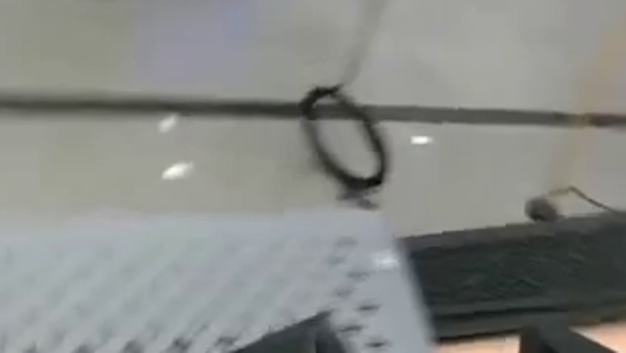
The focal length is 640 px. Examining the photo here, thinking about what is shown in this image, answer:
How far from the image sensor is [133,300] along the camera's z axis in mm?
230

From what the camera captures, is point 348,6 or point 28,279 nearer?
point 28,279

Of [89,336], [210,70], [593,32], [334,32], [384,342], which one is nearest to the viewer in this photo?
[89,336]

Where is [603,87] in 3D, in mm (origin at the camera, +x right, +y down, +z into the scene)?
(1078, -328, 2334)

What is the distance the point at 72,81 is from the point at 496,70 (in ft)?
4.533

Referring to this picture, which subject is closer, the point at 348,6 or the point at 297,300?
the point at 297,300

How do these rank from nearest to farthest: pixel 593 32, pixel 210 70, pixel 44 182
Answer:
pixel 44 182 < pixel 210 70 < pixel 593 32

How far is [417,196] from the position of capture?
1.738 metres

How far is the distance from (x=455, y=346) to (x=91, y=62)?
1.602 metres

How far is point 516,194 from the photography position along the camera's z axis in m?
1.835

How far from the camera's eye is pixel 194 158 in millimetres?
1646

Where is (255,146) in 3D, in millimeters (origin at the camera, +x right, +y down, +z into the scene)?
(-147, -75, 1720)

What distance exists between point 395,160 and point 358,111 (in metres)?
0.294

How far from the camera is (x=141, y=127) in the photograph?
1.679 meters

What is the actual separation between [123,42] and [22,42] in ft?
0.849

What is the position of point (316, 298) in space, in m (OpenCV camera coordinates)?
(0.002, 0.048, 0.250)

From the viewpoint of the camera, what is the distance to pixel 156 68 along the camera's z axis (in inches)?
72.72

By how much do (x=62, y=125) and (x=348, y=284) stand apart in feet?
4.970

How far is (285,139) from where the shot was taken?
176.9 centimetres

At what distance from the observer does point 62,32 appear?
1.860 meters

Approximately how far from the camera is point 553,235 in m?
0.903

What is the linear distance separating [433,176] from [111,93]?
2.945ft

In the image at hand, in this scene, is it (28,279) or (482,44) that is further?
(482,44)
